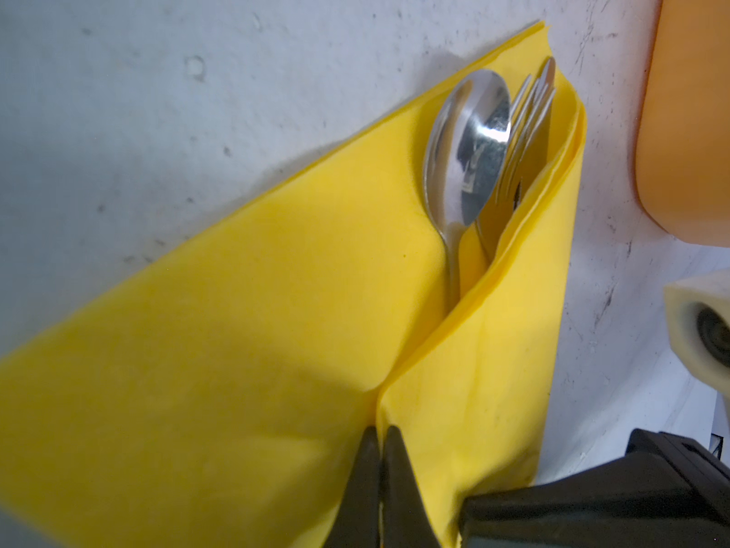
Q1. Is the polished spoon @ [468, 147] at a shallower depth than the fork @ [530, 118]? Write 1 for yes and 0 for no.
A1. 1

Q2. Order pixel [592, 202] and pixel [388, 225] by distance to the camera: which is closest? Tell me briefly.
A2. Looks like pixel [388, 225].

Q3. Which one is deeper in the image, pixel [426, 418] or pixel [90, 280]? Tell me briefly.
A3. The more distant is pixel [426, 418].

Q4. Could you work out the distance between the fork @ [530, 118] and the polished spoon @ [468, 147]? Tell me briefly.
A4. Somewhere around 4.8 centimetres.

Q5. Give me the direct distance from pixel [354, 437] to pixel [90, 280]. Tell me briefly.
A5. Straight line: 7.4 centimetres.

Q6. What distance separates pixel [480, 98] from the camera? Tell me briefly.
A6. Around 8.5 centimetres.

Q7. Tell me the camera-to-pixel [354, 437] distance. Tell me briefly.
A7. I'd estimate 9.4 centimetres.

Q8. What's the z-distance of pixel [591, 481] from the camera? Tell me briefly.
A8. Looks like 11.3 centimetres.

